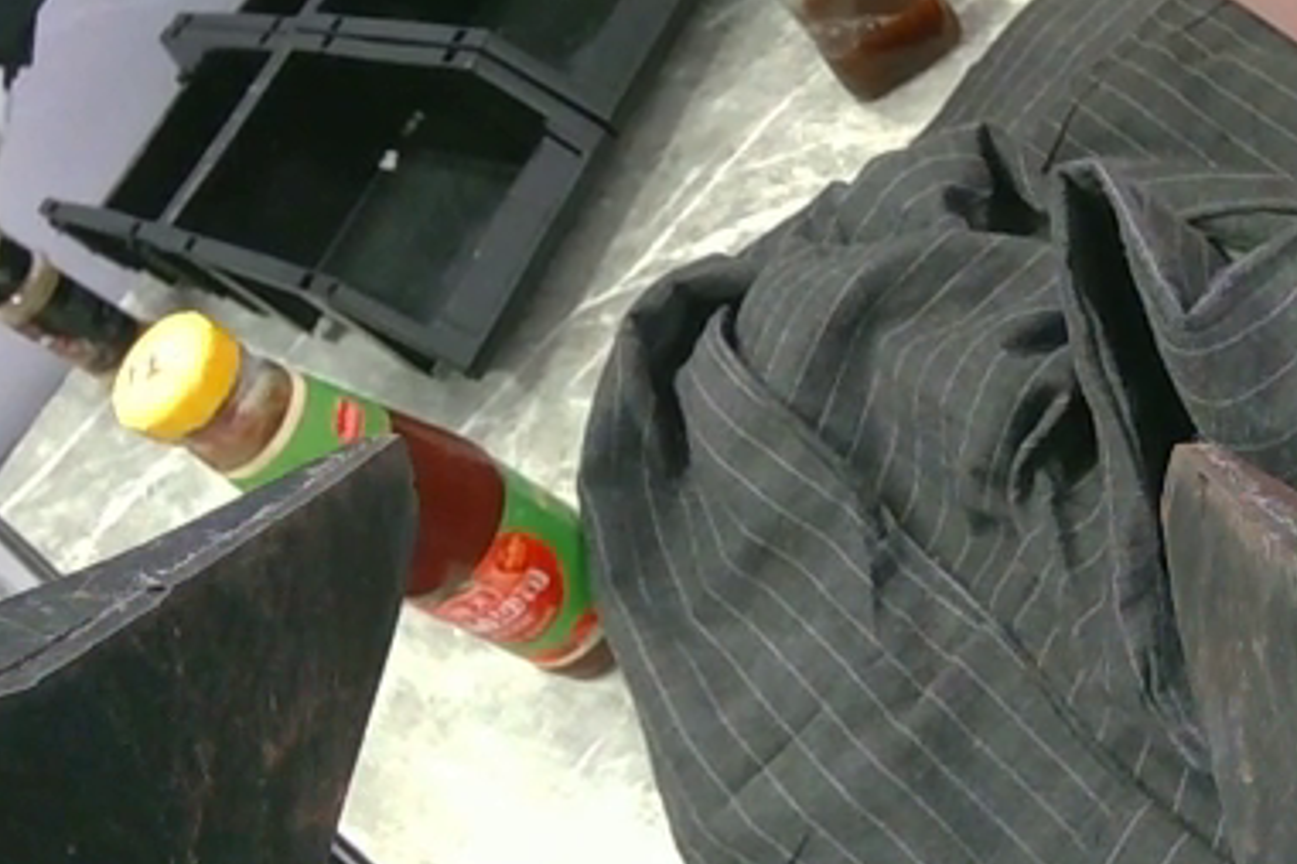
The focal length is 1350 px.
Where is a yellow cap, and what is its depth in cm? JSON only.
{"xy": [175, 373], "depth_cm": 33.9}
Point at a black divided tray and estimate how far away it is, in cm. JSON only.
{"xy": [373, 151], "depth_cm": 67.6}
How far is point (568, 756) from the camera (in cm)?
45.6
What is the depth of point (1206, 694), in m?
0.131
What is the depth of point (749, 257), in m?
0.478
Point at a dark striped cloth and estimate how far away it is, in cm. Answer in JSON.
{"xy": [875, 466], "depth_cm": 41.9}
